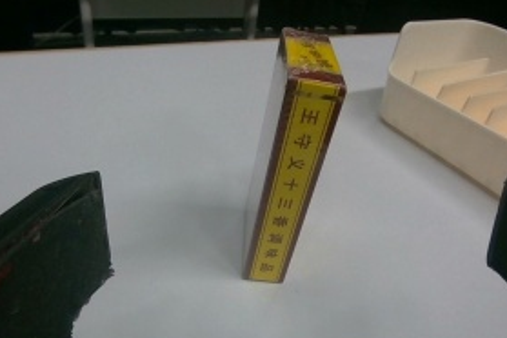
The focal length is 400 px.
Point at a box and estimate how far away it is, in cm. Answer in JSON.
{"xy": [293, 153], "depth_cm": 16.9}
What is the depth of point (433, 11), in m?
1.22
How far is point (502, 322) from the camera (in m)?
0.22
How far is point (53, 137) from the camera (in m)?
0.30
